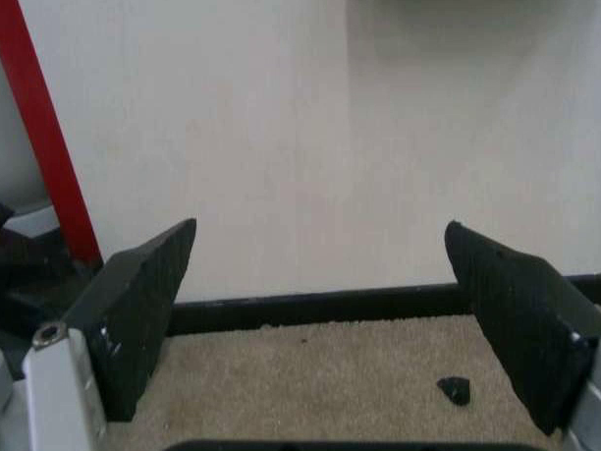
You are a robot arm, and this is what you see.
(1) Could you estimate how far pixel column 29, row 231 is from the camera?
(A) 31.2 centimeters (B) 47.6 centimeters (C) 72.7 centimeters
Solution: C
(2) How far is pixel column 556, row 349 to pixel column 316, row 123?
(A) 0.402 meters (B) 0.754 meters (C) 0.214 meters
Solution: A
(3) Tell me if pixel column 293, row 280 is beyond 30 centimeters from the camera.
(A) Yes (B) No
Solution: A
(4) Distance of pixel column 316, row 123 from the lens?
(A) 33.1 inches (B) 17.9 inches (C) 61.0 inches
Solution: B
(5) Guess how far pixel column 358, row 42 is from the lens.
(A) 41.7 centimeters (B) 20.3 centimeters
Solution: A
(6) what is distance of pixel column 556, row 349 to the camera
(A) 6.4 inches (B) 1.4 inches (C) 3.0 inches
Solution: C
